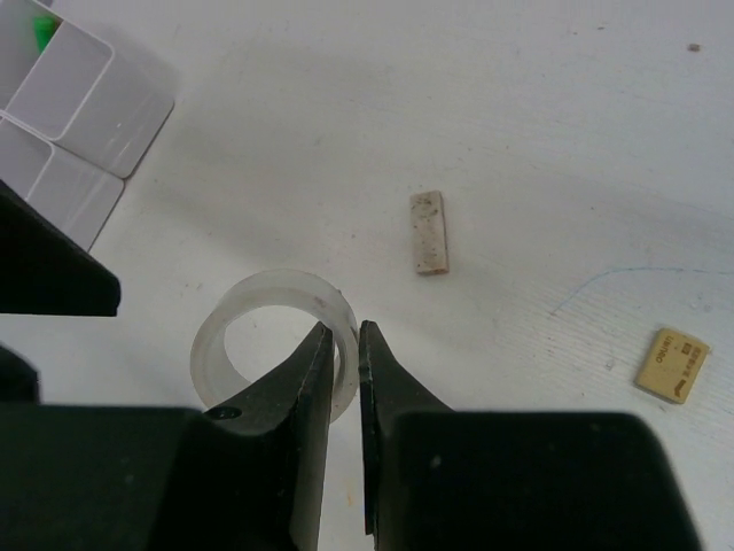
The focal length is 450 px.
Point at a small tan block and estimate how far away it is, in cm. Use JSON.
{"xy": [677, 356], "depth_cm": 22.3}
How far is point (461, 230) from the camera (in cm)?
29.5
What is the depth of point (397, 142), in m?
0.33
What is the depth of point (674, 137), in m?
0.26
